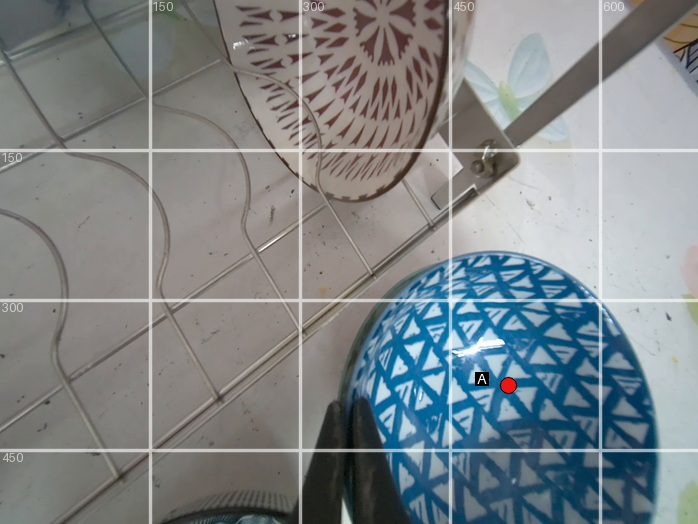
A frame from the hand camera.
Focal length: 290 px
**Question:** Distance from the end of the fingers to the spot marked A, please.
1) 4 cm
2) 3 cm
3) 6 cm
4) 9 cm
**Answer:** 4

